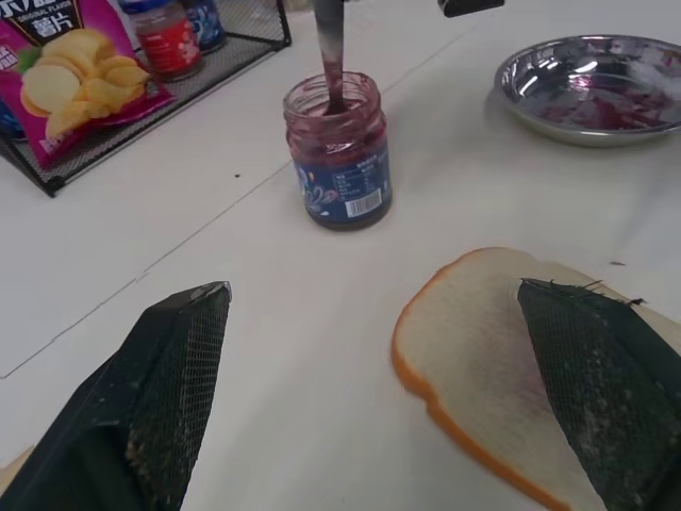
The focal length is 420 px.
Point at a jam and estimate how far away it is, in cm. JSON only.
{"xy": [338, 149], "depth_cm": 22.3}
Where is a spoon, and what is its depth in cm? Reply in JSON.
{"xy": [331, 59], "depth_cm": 20.8}
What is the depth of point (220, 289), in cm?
9.8
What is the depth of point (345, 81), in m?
0.227
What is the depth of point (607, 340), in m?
0.070
